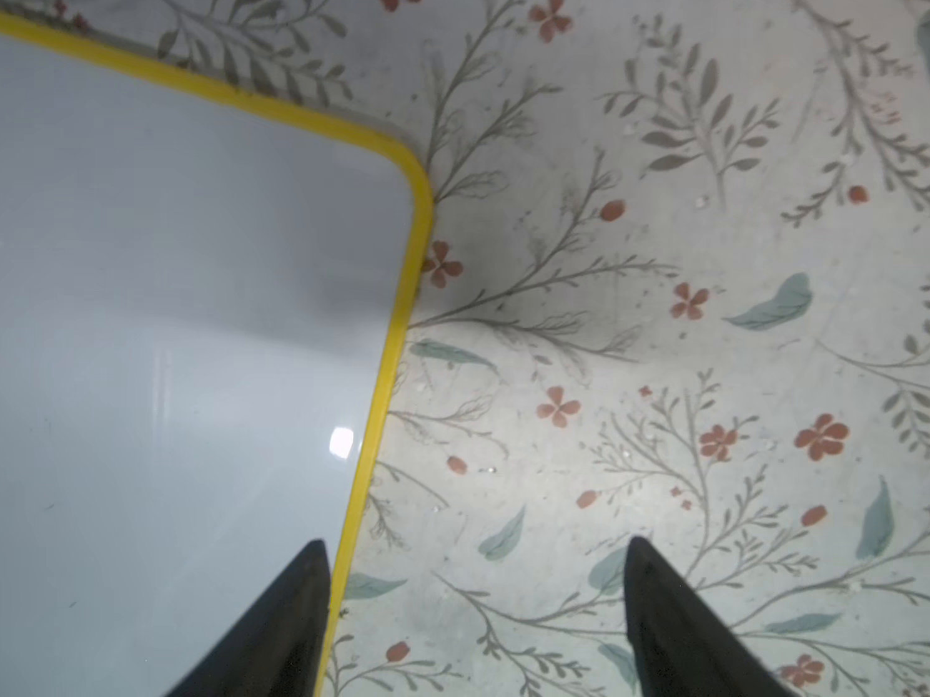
Checking alignment with the whiteboard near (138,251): does the arm go left or right?
Answer: left
Ignoring left-right and up-down, how far ahead of the fingers along the gripper's axis is the whiteboard, in cm? Leave out the unit.
Answer: 7.5
